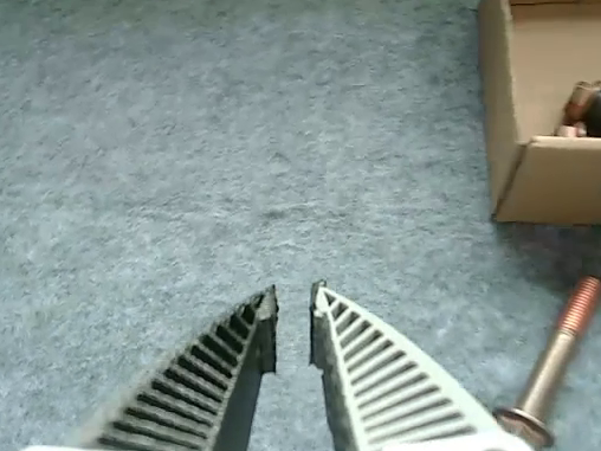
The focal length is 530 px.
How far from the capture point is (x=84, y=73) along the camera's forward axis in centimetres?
31.1

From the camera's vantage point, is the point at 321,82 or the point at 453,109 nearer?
the point at 453,109

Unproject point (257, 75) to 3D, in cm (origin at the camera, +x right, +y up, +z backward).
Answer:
(-2.4, 8.3, -29.4)

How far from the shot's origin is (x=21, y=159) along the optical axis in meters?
0.282

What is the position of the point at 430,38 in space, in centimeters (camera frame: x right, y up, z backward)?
(7.2, 10.3, -29.3)

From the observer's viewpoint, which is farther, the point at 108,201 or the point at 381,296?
the point at 108,201

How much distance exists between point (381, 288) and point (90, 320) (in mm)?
123

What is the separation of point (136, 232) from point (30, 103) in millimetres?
119

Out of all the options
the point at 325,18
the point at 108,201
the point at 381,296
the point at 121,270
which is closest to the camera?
the point at 381,296

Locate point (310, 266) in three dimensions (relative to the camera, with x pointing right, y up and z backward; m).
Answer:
(0.004, -0.018, -0.228)

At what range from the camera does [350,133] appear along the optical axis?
264mm

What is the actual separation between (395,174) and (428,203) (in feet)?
0.070

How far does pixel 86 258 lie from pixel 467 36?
22.8cm

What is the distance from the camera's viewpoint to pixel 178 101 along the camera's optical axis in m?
0.290

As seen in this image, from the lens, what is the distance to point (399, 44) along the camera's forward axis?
29.3cm

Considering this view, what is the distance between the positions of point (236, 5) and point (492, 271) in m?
0.224

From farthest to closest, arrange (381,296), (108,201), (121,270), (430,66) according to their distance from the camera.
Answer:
(430,66) > (108,201) > (121,270) > (381,296)

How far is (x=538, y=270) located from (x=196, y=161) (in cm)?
16.4

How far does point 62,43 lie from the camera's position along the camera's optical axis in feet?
1.079

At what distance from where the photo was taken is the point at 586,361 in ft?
0.637

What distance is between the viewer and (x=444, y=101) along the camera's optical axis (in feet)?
0.879

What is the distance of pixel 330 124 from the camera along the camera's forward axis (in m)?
0.268

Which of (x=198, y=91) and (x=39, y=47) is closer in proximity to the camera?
(x=198, y=91)
